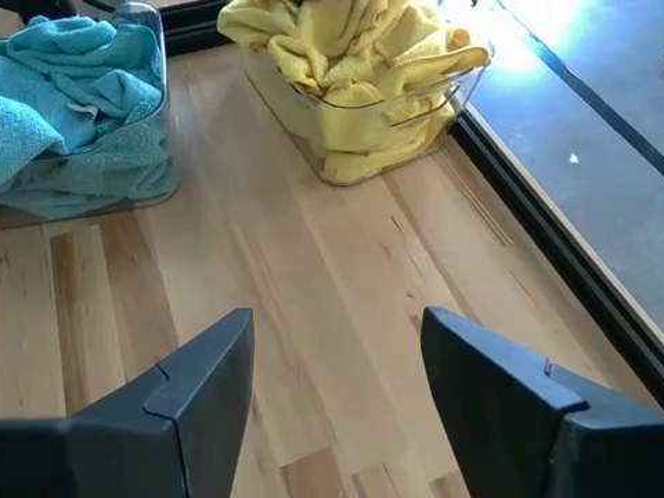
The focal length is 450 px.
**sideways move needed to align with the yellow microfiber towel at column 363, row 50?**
right 1.5 inches

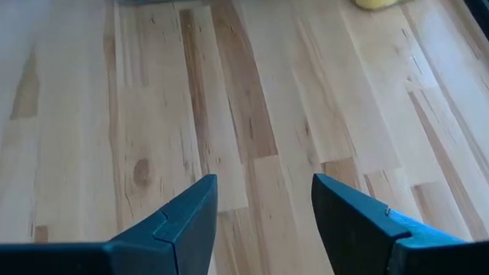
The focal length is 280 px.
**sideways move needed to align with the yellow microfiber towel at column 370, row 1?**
right 6.5 inches

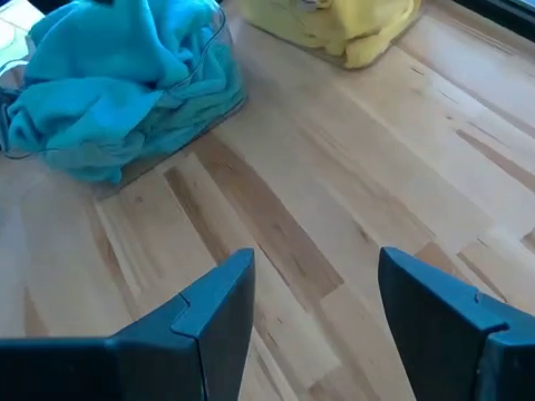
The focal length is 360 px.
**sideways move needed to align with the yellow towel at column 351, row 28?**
right 2.2 inches

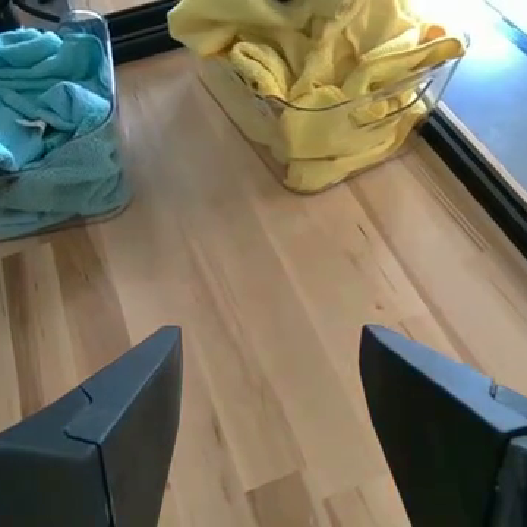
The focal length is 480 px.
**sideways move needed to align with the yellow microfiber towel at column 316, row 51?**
right 2.1 inches

